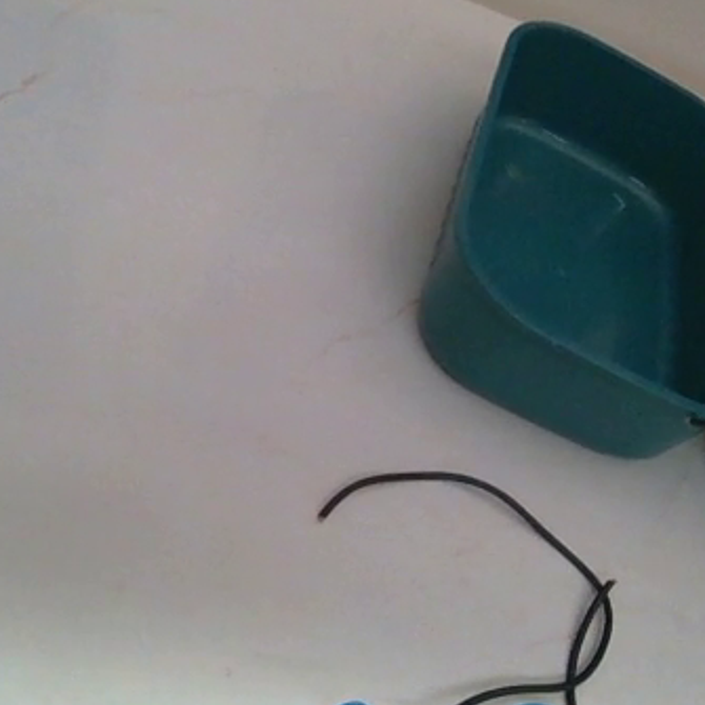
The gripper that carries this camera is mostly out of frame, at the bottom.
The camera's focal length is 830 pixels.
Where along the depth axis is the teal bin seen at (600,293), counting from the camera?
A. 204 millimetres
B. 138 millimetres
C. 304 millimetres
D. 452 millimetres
D.
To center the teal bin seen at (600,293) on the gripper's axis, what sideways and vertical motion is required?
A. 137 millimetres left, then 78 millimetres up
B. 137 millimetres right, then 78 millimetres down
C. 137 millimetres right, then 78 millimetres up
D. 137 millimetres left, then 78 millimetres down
B.
